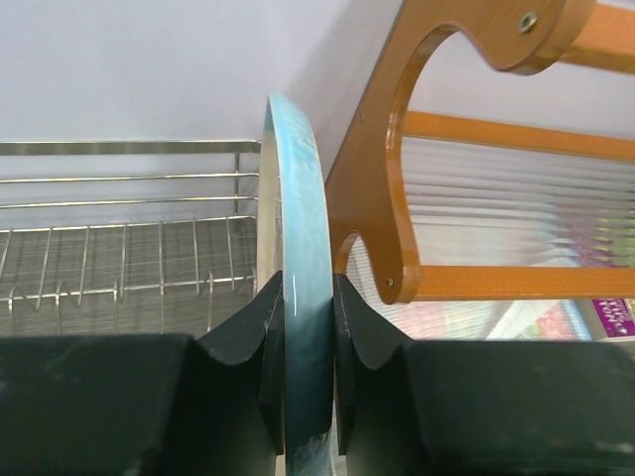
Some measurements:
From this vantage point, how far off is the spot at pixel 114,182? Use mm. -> 313 mm
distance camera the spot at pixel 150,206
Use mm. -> 348 mm
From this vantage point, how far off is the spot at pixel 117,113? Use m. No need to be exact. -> 0.26 m
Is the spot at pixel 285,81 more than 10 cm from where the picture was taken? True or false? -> true
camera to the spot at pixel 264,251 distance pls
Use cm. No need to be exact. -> 29 cm
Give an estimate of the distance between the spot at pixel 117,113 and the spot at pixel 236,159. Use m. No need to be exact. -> 0.09 m
